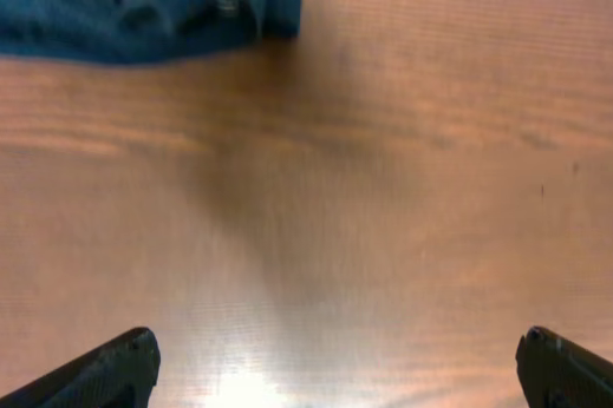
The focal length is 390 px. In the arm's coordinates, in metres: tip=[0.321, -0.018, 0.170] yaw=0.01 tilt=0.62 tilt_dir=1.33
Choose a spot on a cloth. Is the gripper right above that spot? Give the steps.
Cloth: at (105, 31)
Where the gripper would land: (292, 295)
Gap right in the picture ≈ -0.114 m
Gap up in the picture ≈ 0.150 m
Picture right, in the arm's axes = (cos(yaw), sin(yaw)) = (cos(0.01), sin(0.01)) = (1.000, 0.010)
Picture up, in the arm's axes = (-sin(yaw), cos(yaw)) = (-0.010, 1.000)
Move = gap right × picture right + gap up × picture up = -0.114 × (1.000, 0.010) + 0.150 × (-0.010, 1.000) = (-0.116, 0.149) m
Goal = tip + move = (0.321, -0.018) + (-0.116, 0.149) = (0.205, 0.131) m
Distance to move = √((-0.116)² + 0.149²) = 0.189 m
Lined up (within 0.02 m)? 0.189 ≥ 0.02, so no
